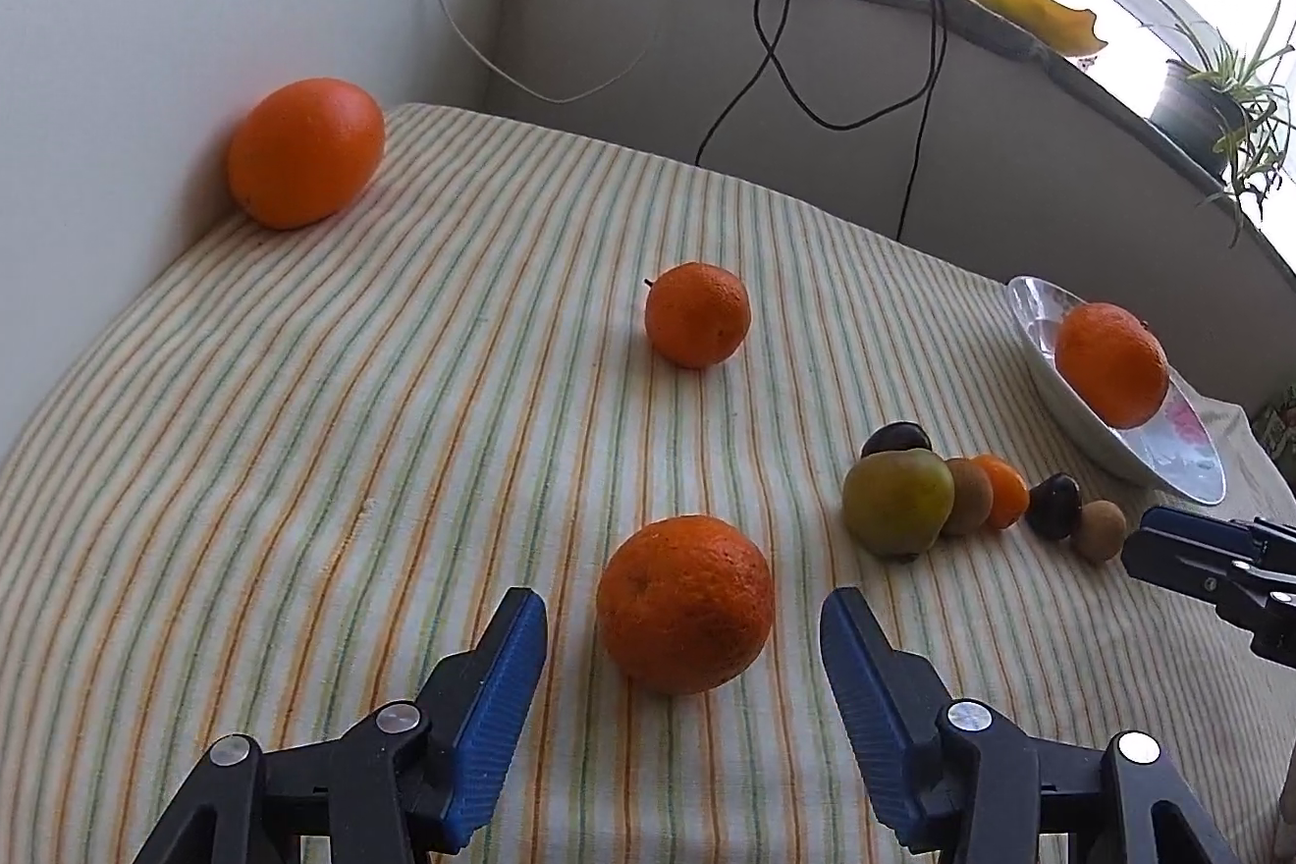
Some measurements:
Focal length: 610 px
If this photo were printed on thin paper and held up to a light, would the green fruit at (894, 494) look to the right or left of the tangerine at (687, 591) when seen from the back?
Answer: Left
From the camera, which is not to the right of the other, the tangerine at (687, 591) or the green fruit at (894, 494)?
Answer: The tangerine
